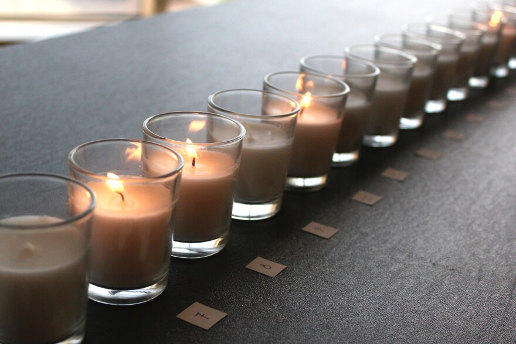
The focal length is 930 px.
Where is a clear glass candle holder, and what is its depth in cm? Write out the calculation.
Location: (129, 216)
Edge pixels: (126, 140), (131, 304)
Span in pixels = sqrt((131 - 126)**2 + (304 - 140)**2) = 164 px
Physical span ~ 7.9 cm
Distance from the camera = focal length * physical span / span in pixels = 930 * 7.9 / 164 = 44.8 cm
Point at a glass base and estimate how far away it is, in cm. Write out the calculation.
Location: (126, 293)
Edge pixels: (88, 297), (164, 289)
Span in pixels = sqrt((164 - 88)**2 + (297 - 289)**2) = 76 px
Physical span ~ 3.7 cm
Distance from the camera = focal length * physical span / span in pixels = 930 * 3.7 / 76 = 45.3 cm
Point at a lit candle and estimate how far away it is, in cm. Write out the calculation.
Location: (129, 232)
Edge pixels: (125, 288), (133, 179)
Span in pixels = sqrt((133 - 125)**2 + (288 - 179)**2) = 109 px
Physical span ~ 5.2 cm
Distance from the camera = focal length * physical span / span in pixels = 930 * 5.2 / 109 = 44.4 cm
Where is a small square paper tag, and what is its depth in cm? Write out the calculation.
Location: (201, 316)
Edge pixels: (177, 314), (226, 315)
Span in pixels = sqrt((226 - 177)**2 + (315 - 314)**2) = 49 px
Physical span ~ 2.4 cm
Distance from the camera = focal length * physical span / span in pixels = 930 * 2.4 / 49 = 45.6 cm
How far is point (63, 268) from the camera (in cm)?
39.6
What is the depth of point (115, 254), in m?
0.439
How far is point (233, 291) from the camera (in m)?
0.481
